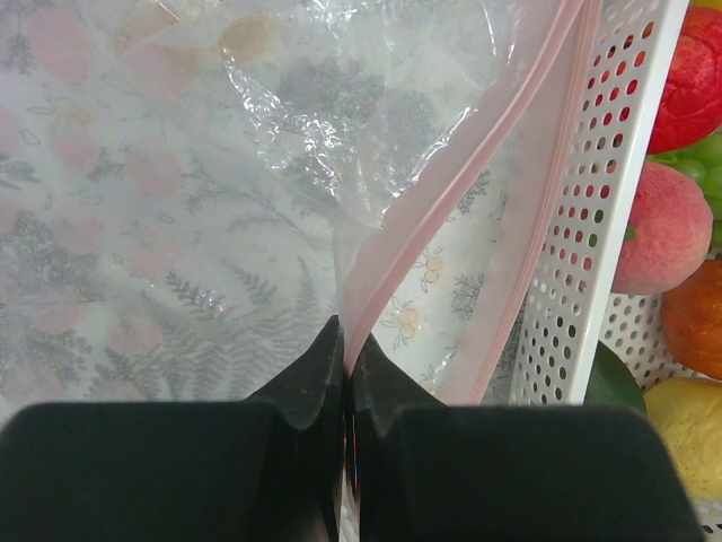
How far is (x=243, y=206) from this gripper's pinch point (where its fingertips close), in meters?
0.122

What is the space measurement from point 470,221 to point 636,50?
115mm

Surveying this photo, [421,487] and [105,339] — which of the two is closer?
[421,487]

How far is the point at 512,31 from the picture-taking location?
0.803ft

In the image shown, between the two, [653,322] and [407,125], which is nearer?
[407,125]

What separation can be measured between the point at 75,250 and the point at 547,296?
25.7cm

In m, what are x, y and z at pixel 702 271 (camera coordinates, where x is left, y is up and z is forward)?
(-0.219, 0.002, 0.274)

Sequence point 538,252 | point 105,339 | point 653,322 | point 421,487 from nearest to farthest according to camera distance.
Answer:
point 421,487 → point 105,339 → point 538,252 → point 653,322

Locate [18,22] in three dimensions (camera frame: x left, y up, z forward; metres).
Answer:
(0.153, 0.116, 0.201)

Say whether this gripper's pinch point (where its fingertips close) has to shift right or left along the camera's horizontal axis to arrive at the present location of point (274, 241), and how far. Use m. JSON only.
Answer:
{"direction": "left", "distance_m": 0.042}

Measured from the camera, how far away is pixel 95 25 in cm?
20.7

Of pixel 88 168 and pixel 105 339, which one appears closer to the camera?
pixel 88 168

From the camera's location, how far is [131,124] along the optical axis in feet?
0.722

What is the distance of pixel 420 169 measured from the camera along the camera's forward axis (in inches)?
10.47

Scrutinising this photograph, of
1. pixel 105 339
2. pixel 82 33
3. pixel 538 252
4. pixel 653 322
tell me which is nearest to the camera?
pixel 82 33

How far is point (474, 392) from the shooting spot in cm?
29.7

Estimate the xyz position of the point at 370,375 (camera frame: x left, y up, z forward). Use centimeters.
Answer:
(-0.4, -2.1, 9.3)

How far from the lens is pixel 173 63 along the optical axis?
0.712 ft

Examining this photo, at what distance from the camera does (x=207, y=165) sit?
232mm

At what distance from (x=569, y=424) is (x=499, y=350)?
0.273m

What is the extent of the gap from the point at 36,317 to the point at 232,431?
25.8cm

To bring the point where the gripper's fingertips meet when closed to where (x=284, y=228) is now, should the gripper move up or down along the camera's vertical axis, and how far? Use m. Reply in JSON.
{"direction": "up", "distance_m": 0.044}

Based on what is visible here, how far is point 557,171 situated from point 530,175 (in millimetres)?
17

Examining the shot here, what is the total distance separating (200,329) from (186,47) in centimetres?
14.8

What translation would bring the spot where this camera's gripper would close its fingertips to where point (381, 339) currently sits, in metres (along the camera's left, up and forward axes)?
(-0.020, -0.022, 0.128)

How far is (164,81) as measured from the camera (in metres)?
0.218

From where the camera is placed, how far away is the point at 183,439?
3.1 cm
